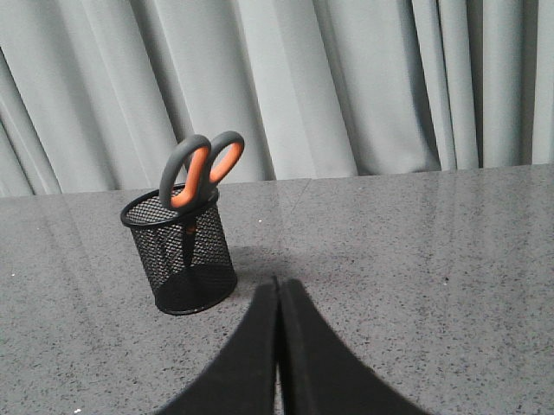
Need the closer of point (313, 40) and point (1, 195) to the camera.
point (313, 40)

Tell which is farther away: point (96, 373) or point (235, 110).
point (235, 110)

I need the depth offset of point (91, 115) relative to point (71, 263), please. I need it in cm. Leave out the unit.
22.6

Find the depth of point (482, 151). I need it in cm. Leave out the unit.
58.5

